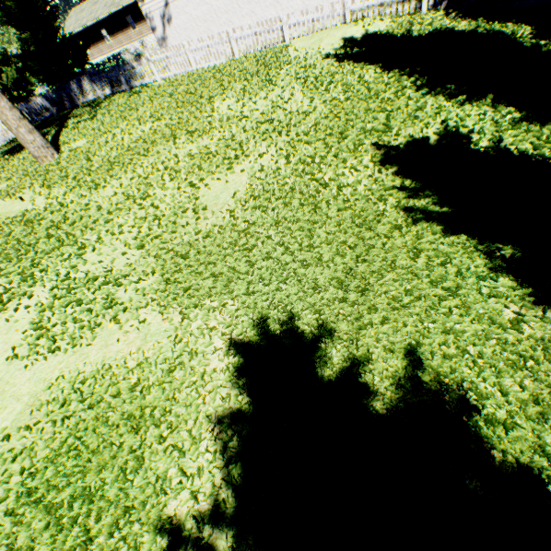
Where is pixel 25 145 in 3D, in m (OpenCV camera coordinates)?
(-9.35, -4.86, 11.15)

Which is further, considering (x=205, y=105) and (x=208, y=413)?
(x=205, y=105)

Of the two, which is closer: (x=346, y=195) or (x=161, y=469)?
(x=161, y=469)

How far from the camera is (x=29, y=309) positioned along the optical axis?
5107mm

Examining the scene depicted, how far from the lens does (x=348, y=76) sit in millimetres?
8470

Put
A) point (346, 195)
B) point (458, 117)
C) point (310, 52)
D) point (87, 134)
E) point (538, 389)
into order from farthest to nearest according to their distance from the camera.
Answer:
point (87, 134)
point (310, 52)
point (458, 117)
point (346, 195)
point (538, 389)

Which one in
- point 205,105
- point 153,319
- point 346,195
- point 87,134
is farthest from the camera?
point 87,134

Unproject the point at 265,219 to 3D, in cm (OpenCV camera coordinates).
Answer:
(-16, -94, 501)

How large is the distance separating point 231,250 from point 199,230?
3.08ft

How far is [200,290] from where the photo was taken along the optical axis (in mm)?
4316

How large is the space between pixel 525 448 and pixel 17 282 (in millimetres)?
7931

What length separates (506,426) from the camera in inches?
99.3

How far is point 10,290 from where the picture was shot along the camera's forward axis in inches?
221

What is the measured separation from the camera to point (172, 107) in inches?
444

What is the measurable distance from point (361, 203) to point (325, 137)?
2.32m

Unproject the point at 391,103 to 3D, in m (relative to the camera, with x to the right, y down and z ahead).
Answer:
(2.64, -3.91, 6.84)

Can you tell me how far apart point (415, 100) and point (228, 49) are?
11.2m

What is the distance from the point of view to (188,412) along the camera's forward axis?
316 cm

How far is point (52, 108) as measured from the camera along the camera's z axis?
69.1ft

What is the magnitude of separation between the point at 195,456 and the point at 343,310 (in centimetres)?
230

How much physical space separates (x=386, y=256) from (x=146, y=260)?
390 cm

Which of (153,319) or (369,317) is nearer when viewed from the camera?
(369,317)

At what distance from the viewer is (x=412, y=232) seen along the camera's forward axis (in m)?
4.31
